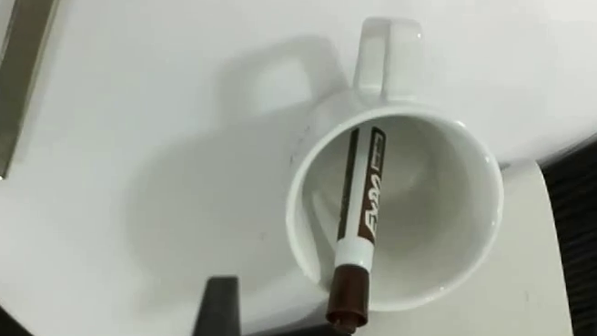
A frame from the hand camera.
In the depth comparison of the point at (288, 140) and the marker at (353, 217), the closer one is the marker at (353, 217).
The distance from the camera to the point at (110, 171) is 35.8 centimeters.
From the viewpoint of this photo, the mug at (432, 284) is 30.1 centimeters away.
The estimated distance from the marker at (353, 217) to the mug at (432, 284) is 4.8 centimeters.
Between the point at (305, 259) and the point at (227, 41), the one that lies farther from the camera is the point at (227, 41).
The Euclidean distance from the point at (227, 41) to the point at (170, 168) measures 7.4 centimeters.
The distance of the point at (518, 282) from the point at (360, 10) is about 17.0 centimeters.
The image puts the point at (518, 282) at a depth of 36.7 centimeters.
